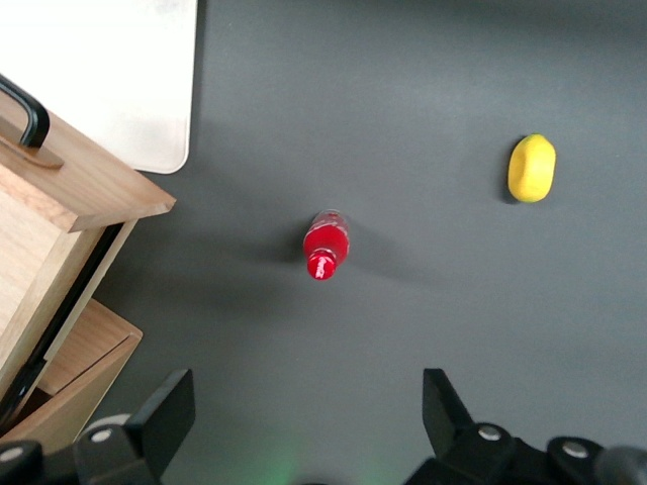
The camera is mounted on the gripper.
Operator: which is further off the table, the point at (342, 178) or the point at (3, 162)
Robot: the point at (3, 162)
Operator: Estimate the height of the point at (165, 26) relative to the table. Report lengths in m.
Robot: 0.000 meters
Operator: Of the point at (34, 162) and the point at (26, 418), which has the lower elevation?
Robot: the point at (26, 418)
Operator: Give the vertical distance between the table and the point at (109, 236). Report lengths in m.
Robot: 0.232 meters
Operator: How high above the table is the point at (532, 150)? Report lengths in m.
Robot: 0.040 meters
